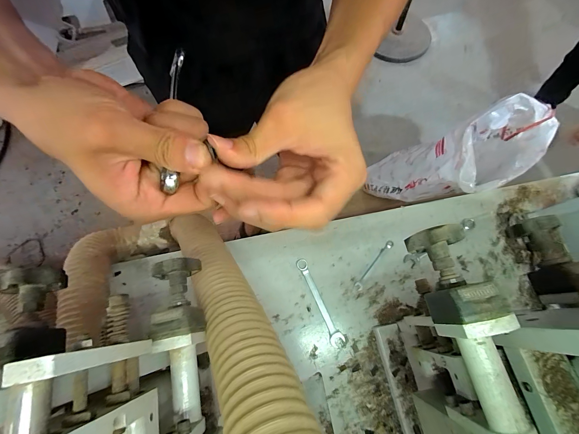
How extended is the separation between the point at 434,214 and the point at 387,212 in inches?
4.36

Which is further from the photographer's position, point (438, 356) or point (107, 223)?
point (107, 223)

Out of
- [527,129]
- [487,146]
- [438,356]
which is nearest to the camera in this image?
[438,356]

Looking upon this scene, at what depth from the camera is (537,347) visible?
0.249 m

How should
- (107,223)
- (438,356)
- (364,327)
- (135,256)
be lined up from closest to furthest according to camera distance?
(438,356)
(364,327)
(135,256)
(107,223)

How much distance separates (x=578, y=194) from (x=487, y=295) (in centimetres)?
68.1

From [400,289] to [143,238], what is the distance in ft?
2.100

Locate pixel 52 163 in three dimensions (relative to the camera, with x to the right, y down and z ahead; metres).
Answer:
(-1.265, -0.288, 1.460)

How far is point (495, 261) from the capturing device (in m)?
0.628

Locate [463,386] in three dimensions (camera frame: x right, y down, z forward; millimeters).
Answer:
(192, 187, 302)

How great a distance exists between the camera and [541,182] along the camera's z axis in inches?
26.31

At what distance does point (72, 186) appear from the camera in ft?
4.757

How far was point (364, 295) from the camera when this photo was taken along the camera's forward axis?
2.038ft

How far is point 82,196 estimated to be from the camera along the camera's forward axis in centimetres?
142.3

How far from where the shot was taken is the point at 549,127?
0.717 metres

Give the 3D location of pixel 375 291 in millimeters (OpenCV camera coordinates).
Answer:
(197, 170, 625)

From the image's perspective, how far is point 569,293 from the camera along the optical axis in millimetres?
313

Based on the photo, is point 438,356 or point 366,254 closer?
point 438,356

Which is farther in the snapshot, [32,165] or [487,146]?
[32,165]

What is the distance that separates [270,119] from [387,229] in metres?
0.570

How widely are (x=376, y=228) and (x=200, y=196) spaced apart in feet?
1.868

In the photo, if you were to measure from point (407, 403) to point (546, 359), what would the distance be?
1.147 ft

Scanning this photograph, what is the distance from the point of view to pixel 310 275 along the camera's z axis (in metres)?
0.646
